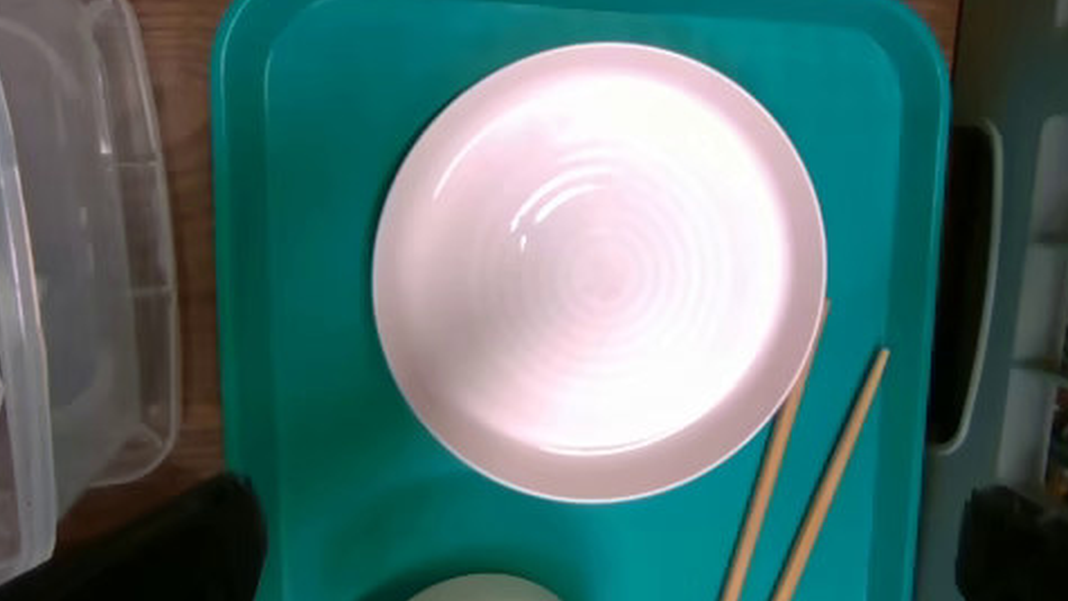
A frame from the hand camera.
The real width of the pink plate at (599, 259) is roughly 7.3 inches.
